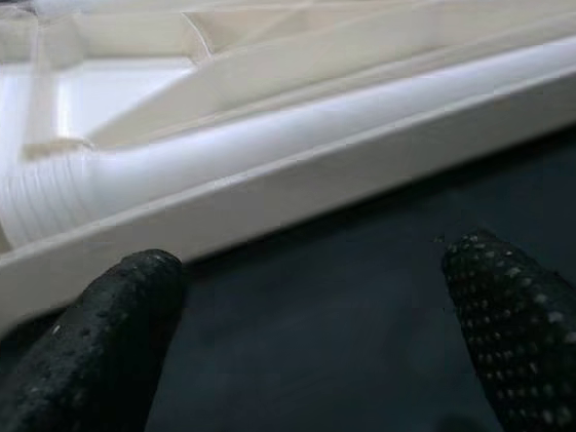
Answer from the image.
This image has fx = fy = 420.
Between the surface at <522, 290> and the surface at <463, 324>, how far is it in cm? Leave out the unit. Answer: 2.0
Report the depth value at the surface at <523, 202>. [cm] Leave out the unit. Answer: 19.4
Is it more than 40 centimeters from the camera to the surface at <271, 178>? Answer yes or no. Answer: No.
